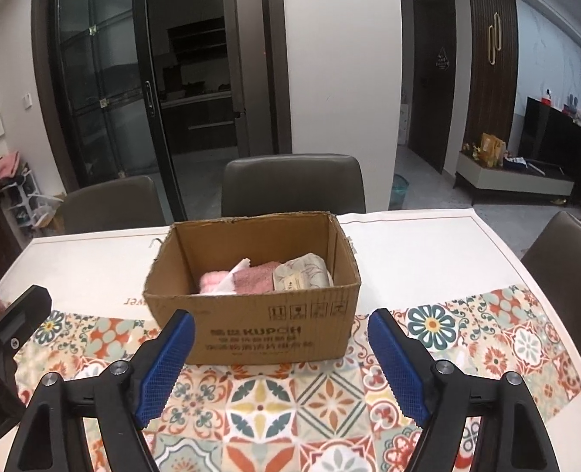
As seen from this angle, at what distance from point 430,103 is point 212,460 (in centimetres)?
344.8

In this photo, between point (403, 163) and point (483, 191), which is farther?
point (403, 163)

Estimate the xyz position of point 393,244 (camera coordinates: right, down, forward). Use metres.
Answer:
(0.221, 0.017, 0.545)

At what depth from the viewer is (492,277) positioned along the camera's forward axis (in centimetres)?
44.1

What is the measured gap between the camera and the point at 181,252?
0.381 metres

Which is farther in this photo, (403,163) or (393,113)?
(403,163)

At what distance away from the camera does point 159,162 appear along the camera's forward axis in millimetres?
1445

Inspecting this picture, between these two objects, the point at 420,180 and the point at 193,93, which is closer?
the point at 420,180

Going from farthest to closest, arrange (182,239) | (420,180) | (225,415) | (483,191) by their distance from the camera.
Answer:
(420,180) → (483,191) → (182,239) → (225,415)

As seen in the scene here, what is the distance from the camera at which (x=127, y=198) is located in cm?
64.8

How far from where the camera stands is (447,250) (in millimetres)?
518

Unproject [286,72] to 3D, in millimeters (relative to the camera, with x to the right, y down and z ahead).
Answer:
(-15, -793, 1128)

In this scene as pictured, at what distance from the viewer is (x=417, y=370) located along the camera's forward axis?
75mm

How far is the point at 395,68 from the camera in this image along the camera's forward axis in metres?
1.105

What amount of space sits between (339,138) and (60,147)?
5.865 ft

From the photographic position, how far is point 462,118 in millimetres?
2035

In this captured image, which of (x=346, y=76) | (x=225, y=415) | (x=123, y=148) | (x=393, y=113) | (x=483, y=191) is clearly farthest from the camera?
(x=483, y=191)

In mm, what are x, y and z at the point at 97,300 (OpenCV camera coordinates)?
(-391, 131, 433)

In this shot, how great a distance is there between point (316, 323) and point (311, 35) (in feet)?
4.211

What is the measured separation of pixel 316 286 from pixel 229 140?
3.211m

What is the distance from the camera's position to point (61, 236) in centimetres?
62.7

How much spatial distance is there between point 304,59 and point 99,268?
1207mm

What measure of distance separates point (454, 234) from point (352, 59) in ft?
3.326
